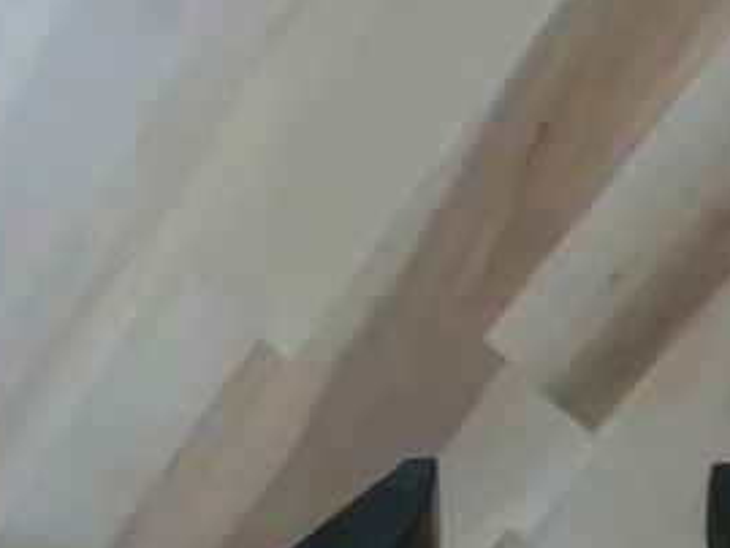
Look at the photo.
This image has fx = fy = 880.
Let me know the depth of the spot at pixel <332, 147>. ~28.4 cm
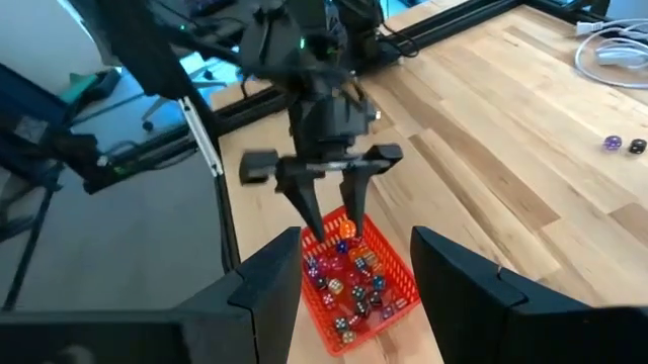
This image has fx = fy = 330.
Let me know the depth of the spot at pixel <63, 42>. ~271.5 cm
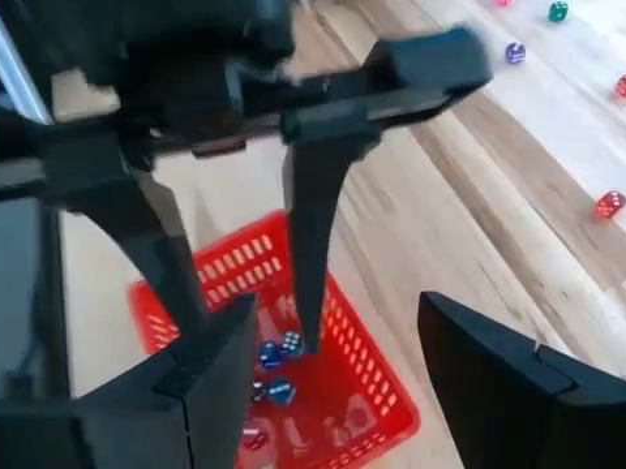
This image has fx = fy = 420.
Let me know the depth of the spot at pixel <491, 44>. ~42.6 cm
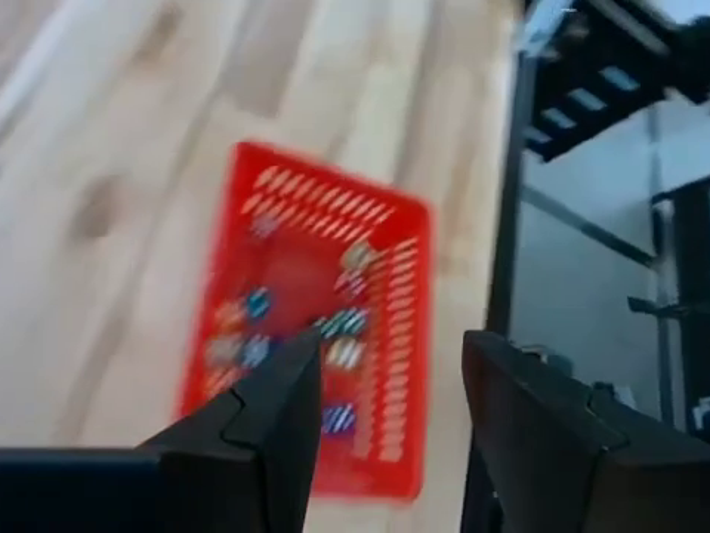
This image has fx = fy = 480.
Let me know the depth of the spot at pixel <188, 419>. ~6.6 cm
